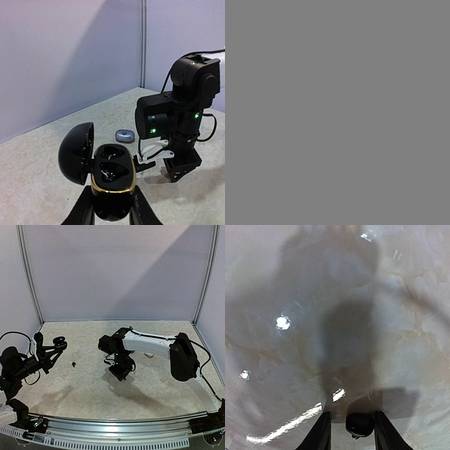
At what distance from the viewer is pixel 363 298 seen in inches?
2.37

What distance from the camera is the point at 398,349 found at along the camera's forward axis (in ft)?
0.23

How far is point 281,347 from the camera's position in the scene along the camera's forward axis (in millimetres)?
72

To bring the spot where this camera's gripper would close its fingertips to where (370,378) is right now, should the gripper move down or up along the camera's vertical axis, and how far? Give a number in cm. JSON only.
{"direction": "up", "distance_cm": 3.1}

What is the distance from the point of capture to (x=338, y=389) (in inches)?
3.24

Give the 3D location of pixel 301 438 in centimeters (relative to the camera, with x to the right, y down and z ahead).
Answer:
(-3.1, 8.2, 11.1)

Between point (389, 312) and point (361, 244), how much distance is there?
0.096ft

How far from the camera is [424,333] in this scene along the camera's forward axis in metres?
0.07

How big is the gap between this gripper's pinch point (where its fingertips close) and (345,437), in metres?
0.03

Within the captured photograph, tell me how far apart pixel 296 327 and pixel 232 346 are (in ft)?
0.13

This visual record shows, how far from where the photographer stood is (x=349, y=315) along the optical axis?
64mm

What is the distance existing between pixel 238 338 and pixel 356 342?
2.29 inches

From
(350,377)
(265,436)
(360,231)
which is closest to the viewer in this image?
(360,231)

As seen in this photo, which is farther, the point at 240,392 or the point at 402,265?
the point at 240,392

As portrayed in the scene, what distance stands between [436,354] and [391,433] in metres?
0.05

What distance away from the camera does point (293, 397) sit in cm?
8.7

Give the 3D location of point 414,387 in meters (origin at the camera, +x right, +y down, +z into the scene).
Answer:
(0.043, 0.028, 0.081)

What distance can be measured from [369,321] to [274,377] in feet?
0.19

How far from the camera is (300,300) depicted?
61 millimetres

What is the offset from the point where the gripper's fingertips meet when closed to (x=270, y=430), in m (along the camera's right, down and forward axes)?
(-0.066, 0.025, 0.017)

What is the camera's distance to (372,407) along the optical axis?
0.09 meters

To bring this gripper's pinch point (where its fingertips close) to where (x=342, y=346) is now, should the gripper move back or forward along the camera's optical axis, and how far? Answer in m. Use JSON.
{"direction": "back", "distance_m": 0.023}

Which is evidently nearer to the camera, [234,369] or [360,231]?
[360,231]

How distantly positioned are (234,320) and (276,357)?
0.03m

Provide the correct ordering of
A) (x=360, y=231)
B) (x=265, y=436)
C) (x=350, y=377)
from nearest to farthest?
(x=360, y=231)
(x=350, y=377)
(x=265, y=436)

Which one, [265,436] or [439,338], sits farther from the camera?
[265,436]

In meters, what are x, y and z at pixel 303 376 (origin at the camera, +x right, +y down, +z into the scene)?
(-0.018, 0.020, 0.079)
